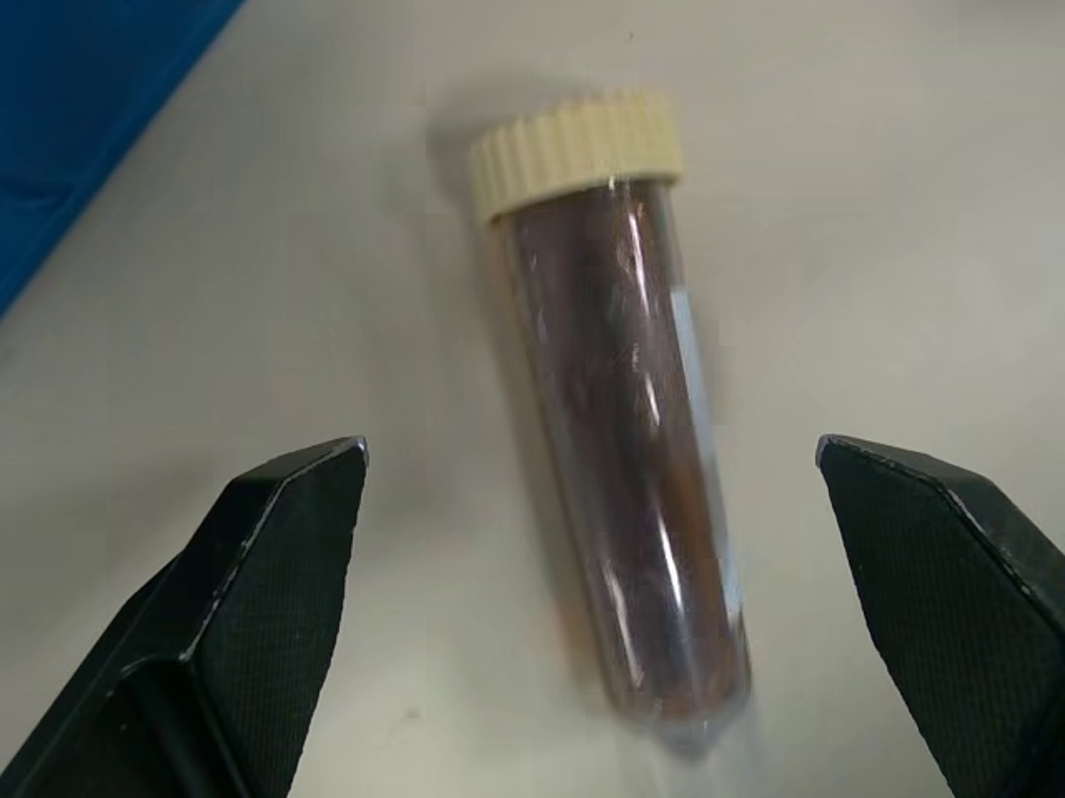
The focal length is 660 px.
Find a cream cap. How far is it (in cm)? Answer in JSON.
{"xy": [579, 153], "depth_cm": 10.5}
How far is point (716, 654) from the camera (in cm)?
12.0
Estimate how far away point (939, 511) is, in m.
0.072
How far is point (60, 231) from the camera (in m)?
0.130
